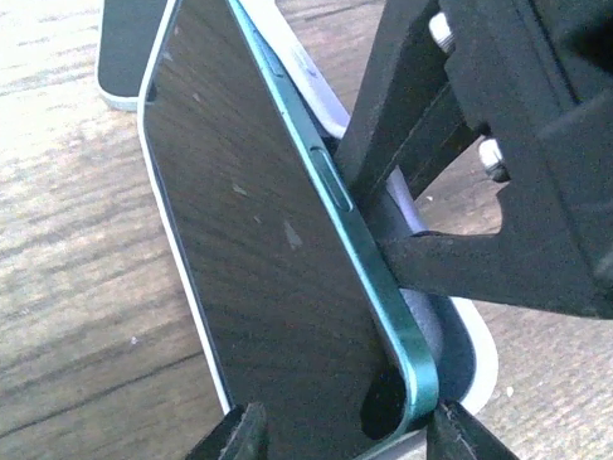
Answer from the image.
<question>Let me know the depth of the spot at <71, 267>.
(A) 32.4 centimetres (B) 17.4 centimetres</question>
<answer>B</answer>
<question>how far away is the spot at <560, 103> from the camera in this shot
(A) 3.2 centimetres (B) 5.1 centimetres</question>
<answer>B</answer>
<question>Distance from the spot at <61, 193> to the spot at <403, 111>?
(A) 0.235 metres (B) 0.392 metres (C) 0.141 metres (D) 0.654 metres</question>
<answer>C</answer>
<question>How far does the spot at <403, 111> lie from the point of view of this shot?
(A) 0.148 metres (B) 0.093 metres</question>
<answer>B</answer>
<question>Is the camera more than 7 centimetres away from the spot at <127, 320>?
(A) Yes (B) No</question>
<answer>A</answer>
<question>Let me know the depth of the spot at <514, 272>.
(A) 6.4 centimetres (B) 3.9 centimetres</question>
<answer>A</answer>
